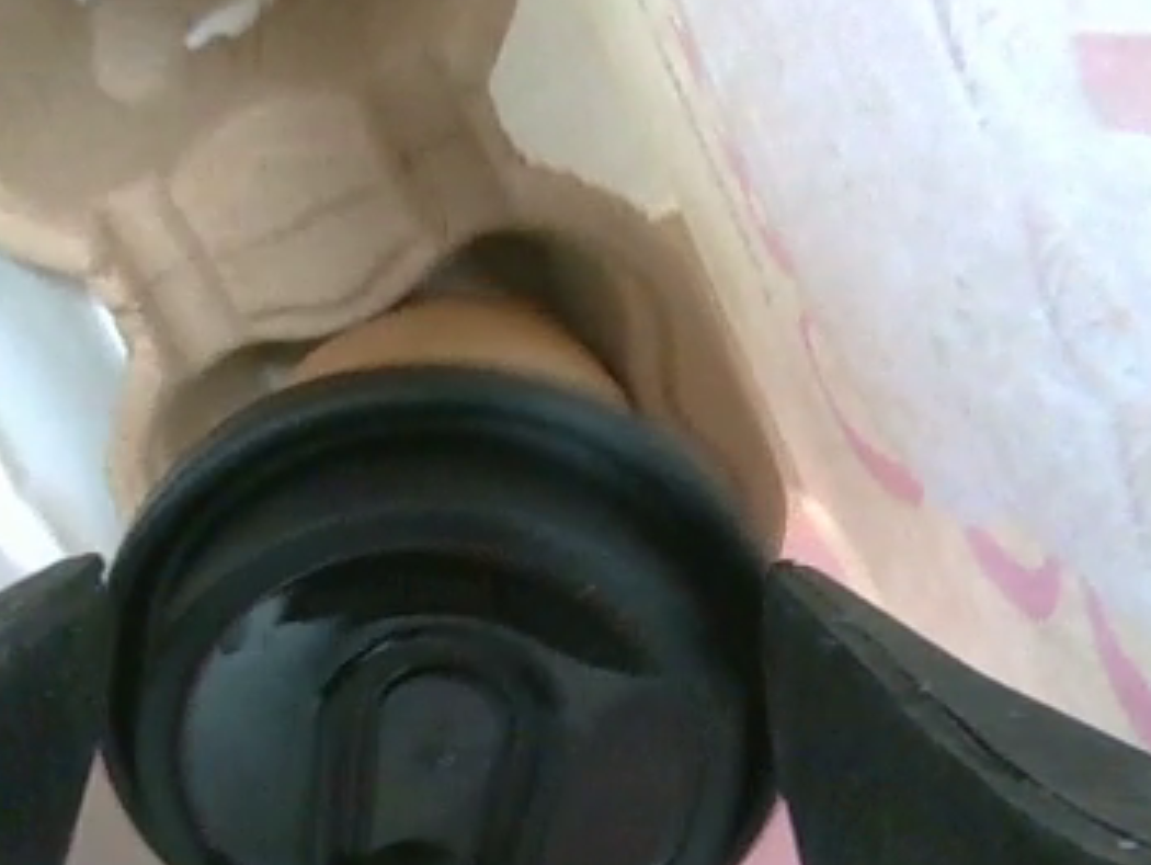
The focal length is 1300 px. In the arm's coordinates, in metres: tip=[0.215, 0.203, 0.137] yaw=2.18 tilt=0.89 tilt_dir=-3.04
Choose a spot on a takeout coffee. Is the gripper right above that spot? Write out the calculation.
Takeout coffee: pixel (435, 738)
Where the gripper would land: (428, 594)
Gap right in the picture ≈ -0.004 m
Gap up in the picture ≈ -0.014 m
Picture right, in the arm's axes = (cos(yaw), sin(yaw)) = (cos(2.18), sin(2.18)) = (-0.572, 0.820)
Picture up, in the arm's axes = (-sin(yaw), cos(yaw)) = (-0.820, -0.572)
Move = gap right × picture right + gap up × picture up = -0.004 × (-0.572, 0.820) + (-0.014) × (-0.820, -0.572) = (0.014, 0.005) m
New position = tip + move = (0.215, 0.203) + (0.014, 0.005) = (0.229, 0.208) m
Distance to move = √(0.014² + 0.005²) = 0.015 m
Lined up (within 0.02 m)? 0.015 < 0.02, so yes
